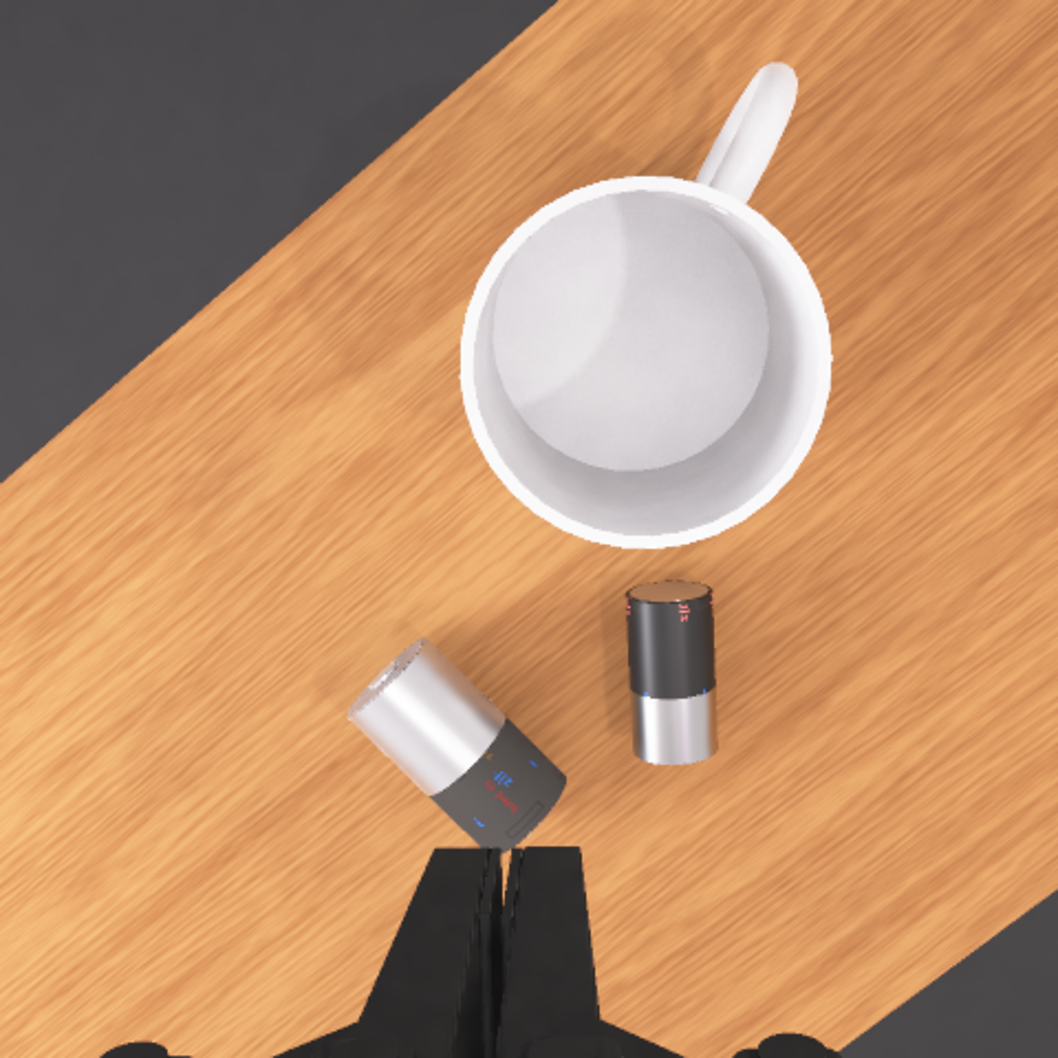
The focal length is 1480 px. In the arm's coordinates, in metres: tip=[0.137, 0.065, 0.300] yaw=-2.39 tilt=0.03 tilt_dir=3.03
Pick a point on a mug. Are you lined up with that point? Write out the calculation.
Mug: pixel (653, 347)
Where the gripper would land: (546, 508)
Error right in the image: about 0.030 m
Error up in the image: about 0.029 m
Image right, in the arm's axes = (cos(yaw), sin(yaw)) = (cos(-2.39), sin(-2.39)) = (-0.731, -0.683)
Image up, in the arm's axes = (-sin(yaw), cos(yaw)) = (0.683, -0.731)
Move = error right * image right + error up * image up = 0.030 * (-0.731, -0.683) + 0.029 * (0.683, -0.731) = (-0.002, -0.042) m
Target = tip + move = (0.137, 0.065) + (-0.002, -0.042) = (0.135, 0.023) m
Length of the move = sqrt((-0.002)^2 + (-0.042)^2) = 0.042 m
Lined up (within 0.02 m)? 0.042 >= 0.02, so no
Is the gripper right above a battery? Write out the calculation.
Battery: pixel (673, 673)
Where the gripper would land: (546, 508)
Error right in the image: about 0.034 m
Error up in the image: about -0.063 m
Image right, in the arm's axes = (cos(yaw), sin(yaw)) = (cos(-2.39), sin(-2.39)) = (-0.731, -0.683)
Image up, in the arm's axes = (-sin(yaw), cos(yaw)) = (0.683, -0.731)
Move = error right * image right + error up * image up = 0.034 * (-0.731, -0.683) + (-0.063) * (0.683, -0.731) = (-0.068, 0.023) m
Target = tip + move = (0.137, 0.065) + (-0.068, 0.023) = (0.069, 0.088) m
Length of the move = sqrt((-0.068)^2 + 0.023^2) = 0.072 m
Lined up (within 0.02 m)? 0.072 >= 0.02, so no
